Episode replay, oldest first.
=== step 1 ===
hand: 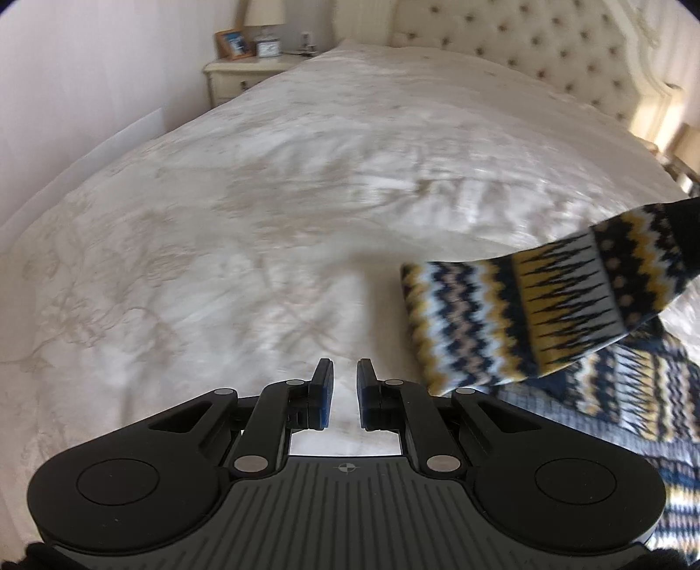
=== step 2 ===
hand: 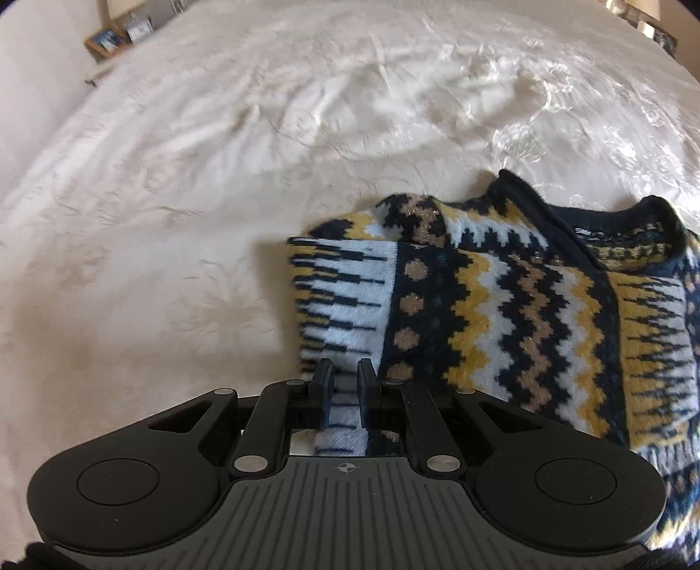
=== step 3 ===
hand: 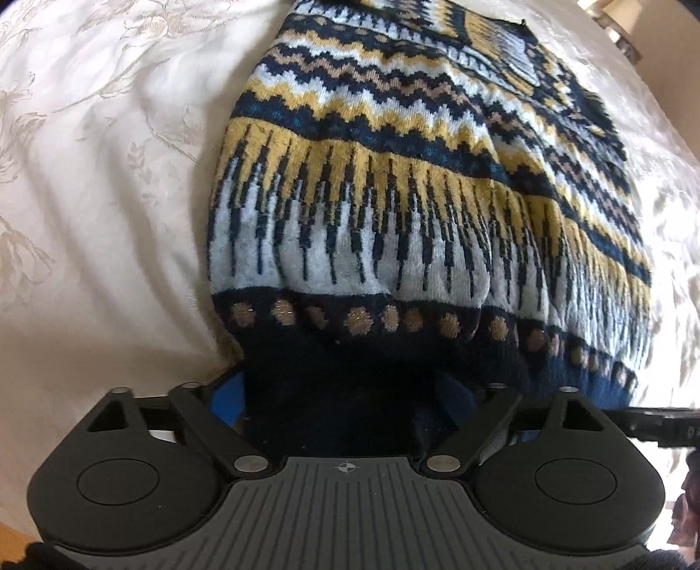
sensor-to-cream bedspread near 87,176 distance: 11.5 centimetres
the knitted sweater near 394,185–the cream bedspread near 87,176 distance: 15.7 centimetres
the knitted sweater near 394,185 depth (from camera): 15.4 centimetres
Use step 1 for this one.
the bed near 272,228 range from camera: 35.3 centimetres
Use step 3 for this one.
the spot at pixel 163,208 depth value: 12.0 centimetres
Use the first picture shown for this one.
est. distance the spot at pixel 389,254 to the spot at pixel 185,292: 21.4 centimetres
